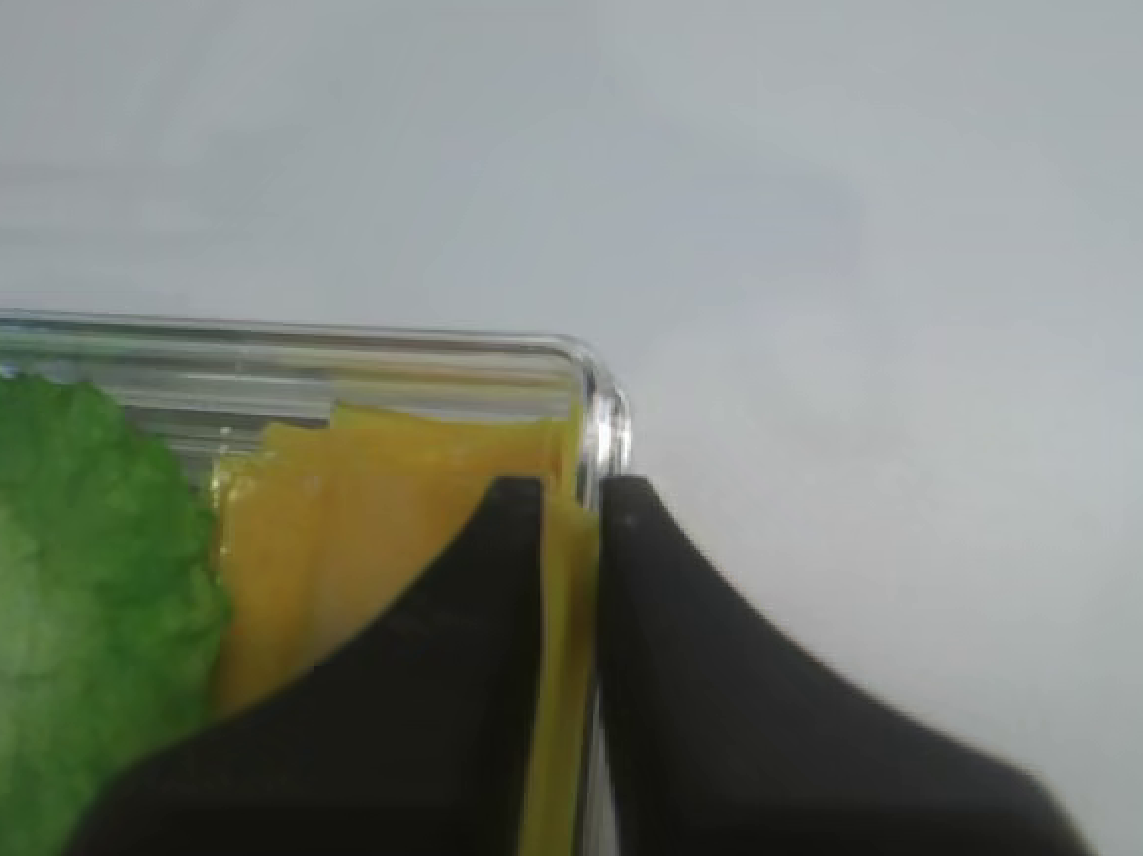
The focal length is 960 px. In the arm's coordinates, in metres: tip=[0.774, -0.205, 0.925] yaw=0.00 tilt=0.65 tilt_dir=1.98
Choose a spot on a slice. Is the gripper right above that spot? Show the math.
Slice: pixel (360, 522)
Going straight down, the gripper lands at: (687, 555)
Error right in the picture ≈ -0.057 m
Error up in the picture ≈ 0.005 m
Picture right, in the arm's axes = (cos(yaw), sin(yaw)) = (cos(0.00), sin(0.00)) = (1.000, 0.000)
Picture up, in the arm's axes = (-sin(yaw), cos(yaw)) = (0.000, 1.000)
Move = error right · picture right + error up · picture up = -0.057 · (1.000, 0.000) + 0.005 · (0.000, 1.000) = (-0.057, 0.005) m
Target = tip + move = (0.774, -0.205) + (-0.057, 0.005) = (0.717, -0.200) m
Length of the move = √((-0.057)² + 0.005²) = 0.057 m
Lined up (within 0.02 m)? 0.057 ≥ 0.02, so no
